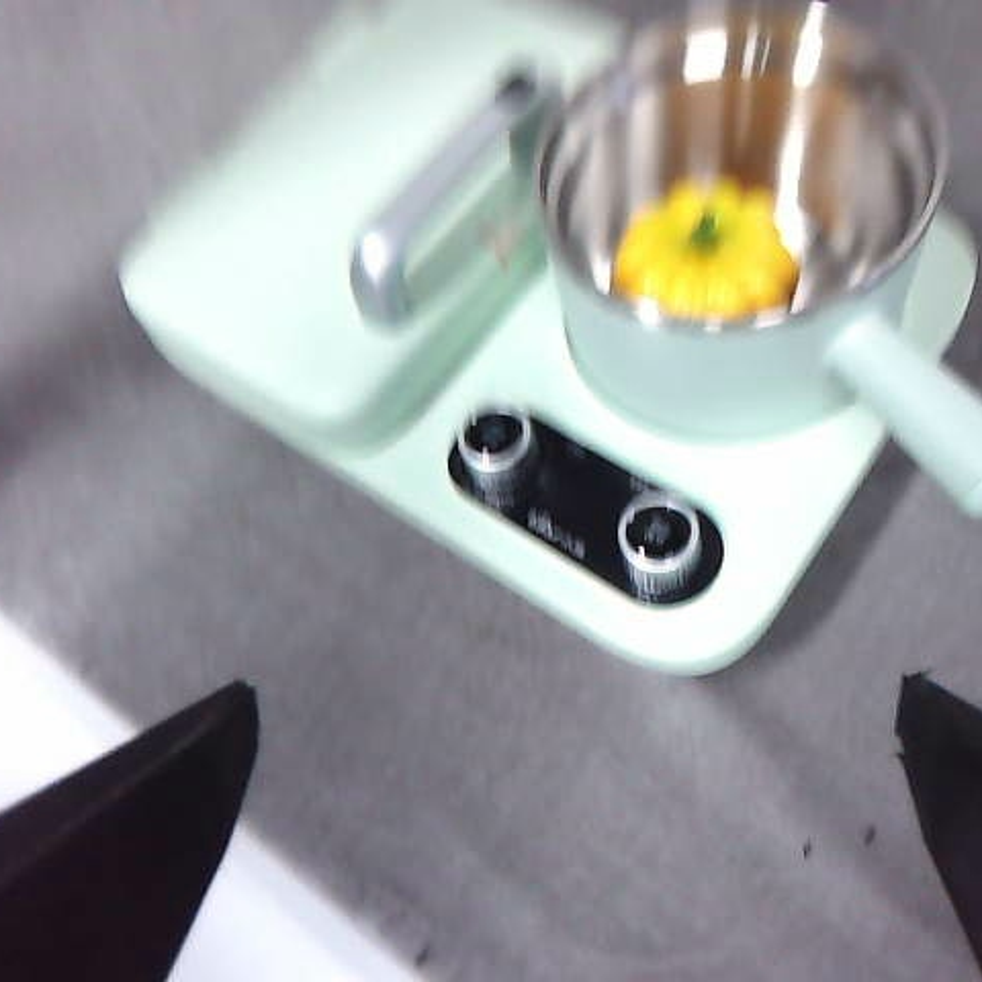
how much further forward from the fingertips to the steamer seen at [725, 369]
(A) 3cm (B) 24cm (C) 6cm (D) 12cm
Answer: (B) 24cm
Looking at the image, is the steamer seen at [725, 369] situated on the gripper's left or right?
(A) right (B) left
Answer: (A) right
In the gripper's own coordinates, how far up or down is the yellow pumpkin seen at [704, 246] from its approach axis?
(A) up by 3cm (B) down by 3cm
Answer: (A) up by 3cm
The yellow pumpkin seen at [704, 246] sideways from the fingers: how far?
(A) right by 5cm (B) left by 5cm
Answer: (A) right by 5cm
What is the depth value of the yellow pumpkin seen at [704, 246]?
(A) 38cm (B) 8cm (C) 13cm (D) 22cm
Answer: (A) 38cm
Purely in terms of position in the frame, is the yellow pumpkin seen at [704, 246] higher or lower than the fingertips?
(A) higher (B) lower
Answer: (A) higher
